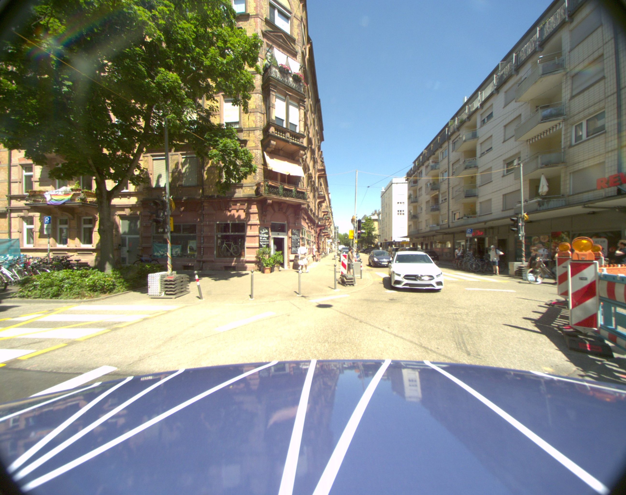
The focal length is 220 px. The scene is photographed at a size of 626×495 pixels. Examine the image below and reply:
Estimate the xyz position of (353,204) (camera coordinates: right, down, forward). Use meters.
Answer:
(2.22, -2.59, 12.44)

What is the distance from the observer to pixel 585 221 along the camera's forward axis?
12.0 m

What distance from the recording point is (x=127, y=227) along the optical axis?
1375 centimetres

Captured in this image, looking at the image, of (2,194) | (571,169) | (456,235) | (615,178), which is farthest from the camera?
(456,235)

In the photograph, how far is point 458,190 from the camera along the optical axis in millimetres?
23814

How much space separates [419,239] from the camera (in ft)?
116

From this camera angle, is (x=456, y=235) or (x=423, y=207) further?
(x=423, y=207)

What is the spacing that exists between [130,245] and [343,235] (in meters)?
13.7

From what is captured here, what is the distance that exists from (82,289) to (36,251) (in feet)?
42.6

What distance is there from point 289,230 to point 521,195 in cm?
1666

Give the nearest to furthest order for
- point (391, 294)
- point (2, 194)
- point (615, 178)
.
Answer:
1. point (391, 294)
2. point (615, 178)
3. point (2, 194)

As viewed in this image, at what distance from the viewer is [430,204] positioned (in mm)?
31045

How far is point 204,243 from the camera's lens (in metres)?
13.2

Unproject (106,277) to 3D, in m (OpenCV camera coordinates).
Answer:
(-8.10, 1.07, 8.56)

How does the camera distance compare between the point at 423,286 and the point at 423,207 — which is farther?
the point at 423,207

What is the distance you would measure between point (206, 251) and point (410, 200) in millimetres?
35998

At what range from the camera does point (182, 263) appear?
44.0 feet

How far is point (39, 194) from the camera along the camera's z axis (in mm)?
13390

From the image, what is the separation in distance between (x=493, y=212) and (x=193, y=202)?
22898mm

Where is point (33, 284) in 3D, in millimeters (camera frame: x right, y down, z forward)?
(-8646, 1060, 6774)

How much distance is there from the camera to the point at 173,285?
287 inches

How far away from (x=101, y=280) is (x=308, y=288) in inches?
292

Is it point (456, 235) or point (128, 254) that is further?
point (456, 235)
